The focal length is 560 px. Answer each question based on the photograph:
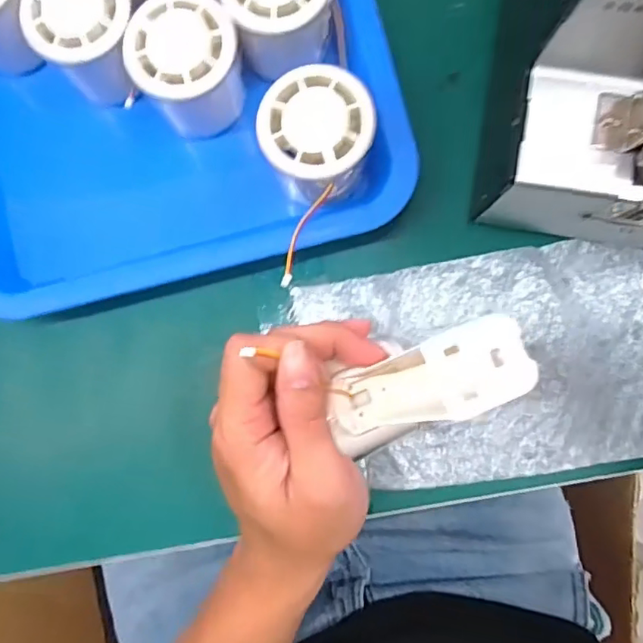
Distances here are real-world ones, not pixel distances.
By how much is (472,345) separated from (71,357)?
25.3cm

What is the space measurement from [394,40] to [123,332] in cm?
24.6

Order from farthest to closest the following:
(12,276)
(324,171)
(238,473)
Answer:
1. (12,276)
2. (324,171)
3. (238,473)

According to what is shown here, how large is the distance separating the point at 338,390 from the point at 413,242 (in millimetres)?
120

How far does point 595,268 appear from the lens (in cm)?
32.8

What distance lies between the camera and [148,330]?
335mm

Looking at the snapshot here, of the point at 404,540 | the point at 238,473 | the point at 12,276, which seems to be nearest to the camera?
the point at 238,473

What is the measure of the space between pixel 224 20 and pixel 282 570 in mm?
276

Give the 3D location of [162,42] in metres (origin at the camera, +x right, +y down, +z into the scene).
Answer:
(-0.082, -0.144, 0.280)

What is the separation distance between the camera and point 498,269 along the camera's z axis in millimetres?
321

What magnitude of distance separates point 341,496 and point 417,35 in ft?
0.908

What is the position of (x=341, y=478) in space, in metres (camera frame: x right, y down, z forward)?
(0.008, 0.067, 0.240)

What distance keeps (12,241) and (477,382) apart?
0.283 metres

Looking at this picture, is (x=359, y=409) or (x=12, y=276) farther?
(x=12, y=276)

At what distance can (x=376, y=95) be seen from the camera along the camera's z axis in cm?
30.9

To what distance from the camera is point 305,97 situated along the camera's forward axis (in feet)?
0.910

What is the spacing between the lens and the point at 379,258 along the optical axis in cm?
33.8

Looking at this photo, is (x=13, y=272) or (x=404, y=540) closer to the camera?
(x=13, y=272)

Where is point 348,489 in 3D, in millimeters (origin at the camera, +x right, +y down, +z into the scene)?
(11, 73, 243)

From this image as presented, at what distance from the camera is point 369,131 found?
0.908 ft

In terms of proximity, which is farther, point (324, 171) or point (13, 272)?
point (13, 272)

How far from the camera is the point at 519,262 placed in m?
0.320

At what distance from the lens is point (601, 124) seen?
254mm
